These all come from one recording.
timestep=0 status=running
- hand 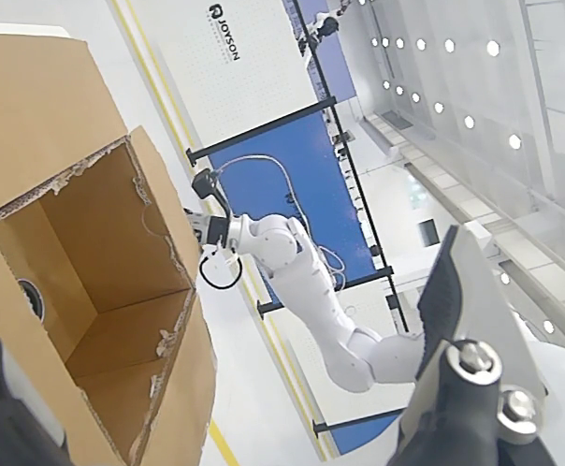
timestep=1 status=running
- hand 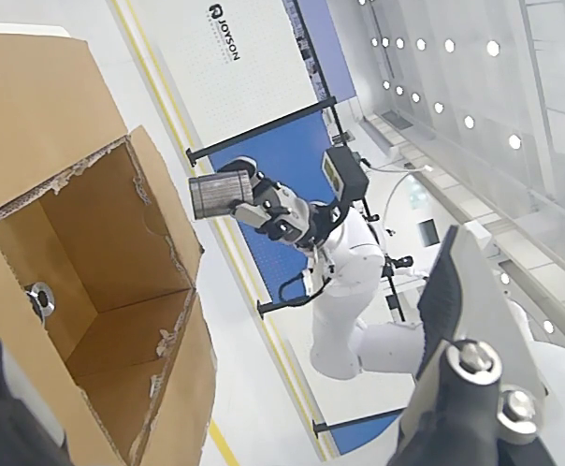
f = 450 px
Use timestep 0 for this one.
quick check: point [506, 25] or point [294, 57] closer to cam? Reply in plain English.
The nearer to the camera, of point [506, 25] and point [294, 57], is point [294, 57].
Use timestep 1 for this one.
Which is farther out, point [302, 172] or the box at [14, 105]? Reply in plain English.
Ranking point [302, 172] and the box at [14, 105] by depth, the farther comes out as point [302, 172].
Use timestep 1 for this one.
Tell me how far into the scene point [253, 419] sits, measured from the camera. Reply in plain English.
Relative to the camera, point [253, 419] sits at a depth of 10 feet.
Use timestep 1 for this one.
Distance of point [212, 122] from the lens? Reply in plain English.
The camera is separated from point [212, 122] by 11 feet.
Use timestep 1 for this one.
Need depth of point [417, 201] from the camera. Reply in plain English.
Seen from the camera, point [417, 201] lies at a depth of 25 feet.
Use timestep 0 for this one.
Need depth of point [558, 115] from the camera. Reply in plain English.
Point [558, 115] appears at a camera distance of 19 feet.
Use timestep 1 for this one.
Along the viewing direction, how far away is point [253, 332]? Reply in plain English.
The camera is separated from point [253, 332] by 12 feet.
